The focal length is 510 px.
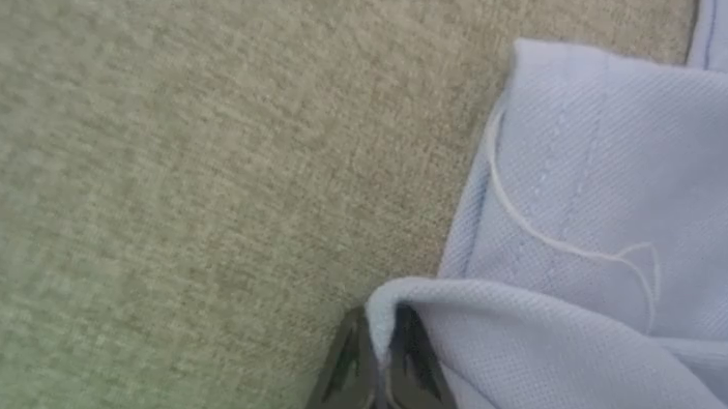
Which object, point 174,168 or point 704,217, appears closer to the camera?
point 174,168

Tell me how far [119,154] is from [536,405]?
0.282 ft

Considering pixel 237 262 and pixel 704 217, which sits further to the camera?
pixel 704 217

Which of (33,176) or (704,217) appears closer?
(33,176)

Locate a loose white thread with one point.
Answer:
(568, 244)

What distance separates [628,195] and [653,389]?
4.0cm

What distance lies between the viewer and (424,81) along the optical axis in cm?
10.4

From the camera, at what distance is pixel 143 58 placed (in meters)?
0.09

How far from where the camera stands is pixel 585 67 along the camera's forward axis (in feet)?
0.34

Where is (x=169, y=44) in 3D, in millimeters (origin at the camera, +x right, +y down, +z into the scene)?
(-34, -28, 93)

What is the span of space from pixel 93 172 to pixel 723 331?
0.13 m

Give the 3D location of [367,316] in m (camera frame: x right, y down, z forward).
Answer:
(0.000, 0.020, 0.091)

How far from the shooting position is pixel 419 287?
0.09 m

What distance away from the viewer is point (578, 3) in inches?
4.72

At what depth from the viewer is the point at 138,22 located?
92 millimetres

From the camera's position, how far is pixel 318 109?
3.84 inches

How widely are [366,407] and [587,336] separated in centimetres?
4.4

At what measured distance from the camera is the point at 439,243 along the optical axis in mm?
100
